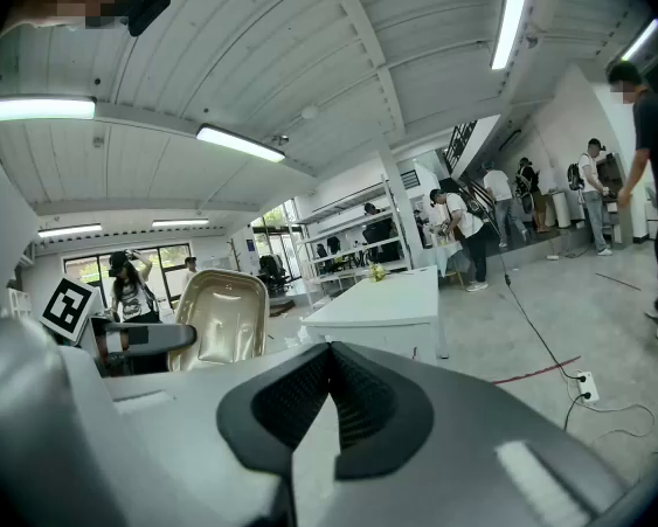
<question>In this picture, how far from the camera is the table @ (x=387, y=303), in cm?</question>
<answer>In camera coordinates, the table @ (x=387, y=303) has a depth of 76.0 cm.</answer>
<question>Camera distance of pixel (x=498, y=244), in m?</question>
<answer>Measured from the camera, pixel (x=498, y=244) is 2.387 m away.</answer>
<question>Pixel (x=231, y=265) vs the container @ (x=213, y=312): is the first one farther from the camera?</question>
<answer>Yes.</answer>
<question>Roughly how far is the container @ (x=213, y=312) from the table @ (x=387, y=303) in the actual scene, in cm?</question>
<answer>Straight-line distance, the container @ (x=213, y=312) to the table @ (x=387, y=303): 69.5 cm.</answer>
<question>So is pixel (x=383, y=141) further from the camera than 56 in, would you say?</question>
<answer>Yes.</answer>
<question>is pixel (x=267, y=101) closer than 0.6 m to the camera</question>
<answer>No.</answer>
